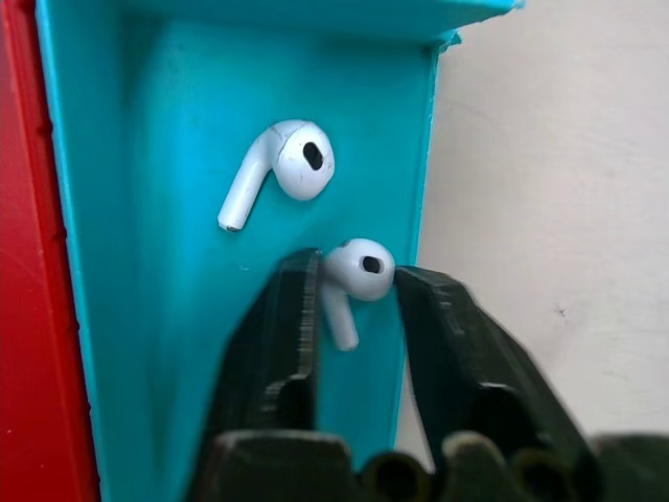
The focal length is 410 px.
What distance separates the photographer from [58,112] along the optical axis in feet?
0.202

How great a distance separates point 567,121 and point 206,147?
0.303ft

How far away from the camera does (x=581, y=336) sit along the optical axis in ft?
0.417

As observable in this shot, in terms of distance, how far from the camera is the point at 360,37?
9.2 centimetres

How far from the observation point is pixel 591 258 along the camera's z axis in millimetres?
121

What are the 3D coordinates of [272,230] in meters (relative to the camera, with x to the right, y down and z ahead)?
(-0.014, -0.005, 0.101)

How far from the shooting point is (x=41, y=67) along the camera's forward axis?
0.064 meters

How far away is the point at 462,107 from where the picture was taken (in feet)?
0.331

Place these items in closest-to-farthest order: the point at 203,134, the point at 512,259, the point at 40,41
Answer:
the point at 40,41
the point at 203,134
the point at 512,259

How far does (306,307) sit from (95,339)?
0.039m

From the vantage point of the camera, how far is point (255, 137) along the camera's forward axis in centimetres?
9.5

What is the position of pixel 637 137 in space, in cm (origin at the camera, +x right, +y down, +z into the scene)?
(8.6, -3.1, 11.3)

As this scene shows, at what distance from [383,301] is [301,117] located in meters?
0.052

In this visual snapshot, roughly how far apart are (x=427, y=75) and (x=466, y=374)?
7.1 centimetres

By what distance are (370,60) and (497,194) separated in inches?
1.86

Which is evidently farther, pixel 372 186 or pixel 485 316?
pixel 372 186

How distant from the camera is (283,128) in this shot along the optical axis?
0.090 metres

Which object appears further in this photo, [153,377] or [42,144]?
[153,377]

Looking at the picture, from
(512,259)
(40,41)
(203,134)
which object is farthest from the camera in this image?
(512,259)

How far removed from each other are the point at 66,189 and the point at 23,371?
0.134 feet

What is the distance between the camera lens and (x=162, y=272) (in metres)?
0.098

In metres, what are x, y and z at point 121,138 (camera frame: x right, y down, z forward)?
(-0.043, -0.023, 0.086)
